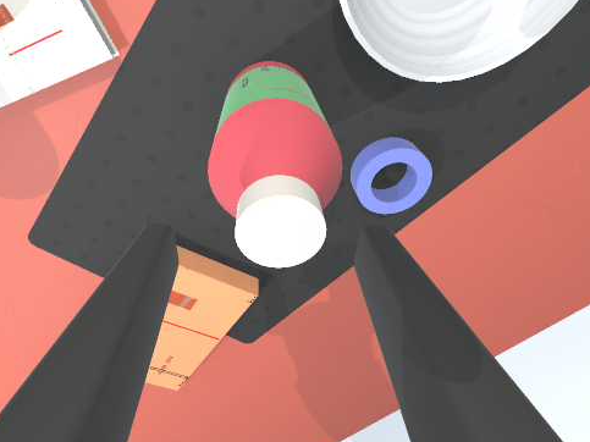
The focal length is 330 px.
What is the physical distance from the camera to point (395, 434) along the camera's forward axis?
0.598 meters

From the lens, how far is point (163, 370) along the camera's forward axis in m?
0.344

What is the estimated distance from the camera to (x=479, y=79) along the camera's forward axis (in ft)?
0.731

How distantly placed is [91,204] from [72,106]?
0.075 meters

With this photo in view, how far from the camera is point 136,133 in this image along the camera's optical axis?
0.218 meters

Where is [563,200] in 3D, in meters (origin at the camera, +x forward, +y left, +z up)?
(0.290, -0.217, 0.017)

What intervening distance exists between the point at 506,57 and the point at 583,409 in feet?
1.519

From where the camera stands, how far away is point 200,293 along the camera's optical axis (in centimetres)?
28.2

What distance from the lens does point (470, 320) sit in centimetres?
37.6

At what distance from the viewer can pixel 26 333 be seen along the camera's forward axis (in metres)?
0.329

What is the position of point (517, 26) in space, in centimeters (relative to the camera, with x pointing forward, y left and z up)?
(18.4, -11.5, 10.2)

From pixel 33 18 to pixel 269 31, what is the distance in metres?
0.128

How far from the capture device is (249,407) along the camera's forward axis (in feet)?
1.485
